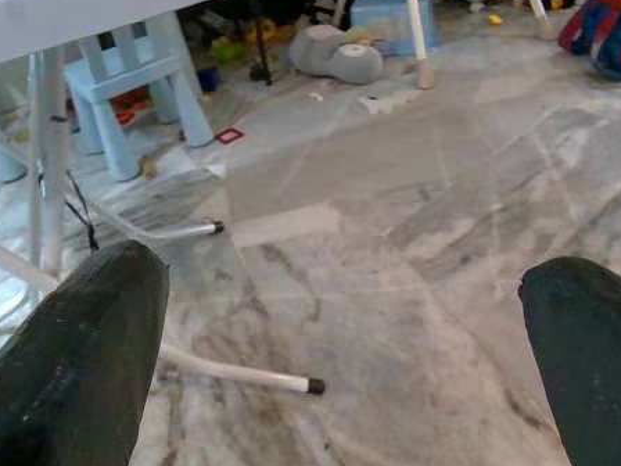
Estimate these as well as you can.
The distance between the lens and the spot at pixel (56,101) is 0.68m.
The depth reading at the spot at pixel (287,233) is 1.34m.
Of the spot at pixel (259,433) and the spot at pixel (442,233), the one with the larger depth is the spot at pixel (442,233).
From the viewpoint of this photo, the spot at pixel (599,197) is 1.28m away.
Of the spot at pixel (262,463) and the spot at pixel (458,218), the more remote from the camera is the spot at pixel (458,218).
